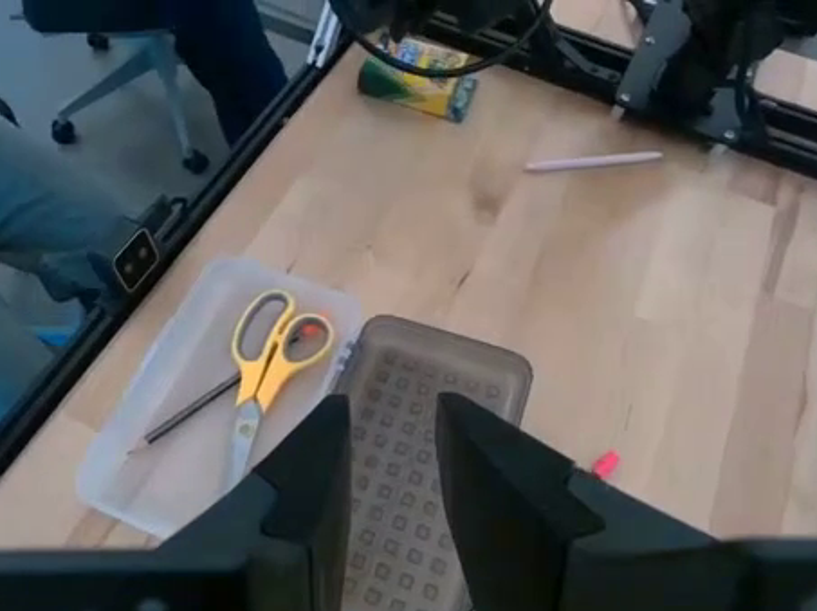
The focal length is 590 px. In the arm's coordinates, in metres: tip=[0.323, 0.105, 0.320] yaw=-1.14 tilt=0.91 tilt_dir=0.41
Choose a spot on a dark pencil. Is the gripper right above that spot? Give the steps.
Dark pencil: at (195, 408)
Going straight down, the gripper lands at: (346, 608)
Gap right in the image: about -0.116 m
Gap up in the image: about 0.139 m
Image right, in the arm's axes = (cos(yaw), sin(yaw)) = (cos(-1.14), sin(-1.14)) = (0.418, -0.909)
Image up, in the arm's axes = (-sin(yaw), cos(yaw)) = (0.909, 0.418)
Move = gap right * image right + gap up * image up = -0.116 * (0.418, -0.909) + 0.139 * (0.909, 0.418) = (0.078, 0.164) m
Target = tip + move = (0.323, 0.105) + (0.078, 0.164) = (0.401, 0.269) m
Length of the move = sqrt(0.078^2 + 0.164^2) = 0.182 m
Lined up (within 0.02 m)? 0.182 >= 0.02, so no
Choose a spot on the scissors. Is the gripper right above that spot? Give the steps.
Scissors: at (266, 354)
Going straight down, the gripper lands at: (346, 608)
Gap right in the image: about -0.064 m
Gap up in the image: about 0.181 m
Image right, in the arm's axes = (cos(yaw), sin(yaw)) = (cos(-1.14), sin(-1.14)) = (0.418, -0.909)
Image up, in the arm's axes = (-sin(yaw), cos(yaw)) = (0.909, 0.418)
Move = gap right * image right + gap up * image up = -0.064 * (0.418, -0.909) + 0.181 * (0.909, 0.418) = (0.138, 0.134) m
Target = tip + move = (0.323, 0.105) + (0.138, 0.134) = (0.461, 0.239) m
Length of the move = sqrt(0.138^2 + 0.134^2) = 0.192 m
Lined up (within 0.02 m)? 0.192 >= 0.02, so no
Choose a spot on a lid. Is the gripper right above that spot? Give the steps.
Lid: at (404, 476)
Going straight down, the gripper lands at: (346, 608)
Gap right in the image: about 0.043 m
Gap up in the image: about 0.088 m
Image right, in the arm's axes = (cos(yaw), sin(yaw)) = (cos(-1.14), sin(-1.14)) = (0.418, -0.909)
Image up, in the arm's axes = (-sin(yaw), cos(yaw)) = (0.909, 0.418)
Move = gap right * image right + gap up * image up = 0.043 * (0.418, -0.909) + 0.088 * (0.909, 0.418) = (0.098, -0.002) m
Target = tip + move = (0.323, 0.105) + (0.098, -0.002) = (0.421, 0.103) m
Length of the move = sqrt(0.098^2 + (-0.002)^2) = 0.098 m
Lined up (within 0.02 m)? 0.098 >= 0.02, so no
